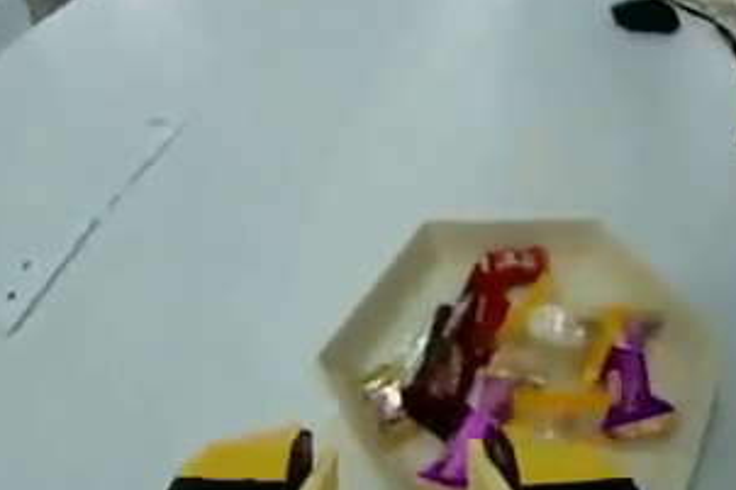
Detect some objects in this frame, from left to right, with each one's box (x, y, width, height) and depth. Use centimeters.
- purple wrapped candy: [419, 373, 95, 117]; 24.4 cm
- red candy bar: [453, 266, 56, 95]; 27.3 cm
- red candy bar: [485, 246, 63, 44]; 30.2 cm
- purple wrapped candy: [602, 319, 73, 120]; 23.3 cm

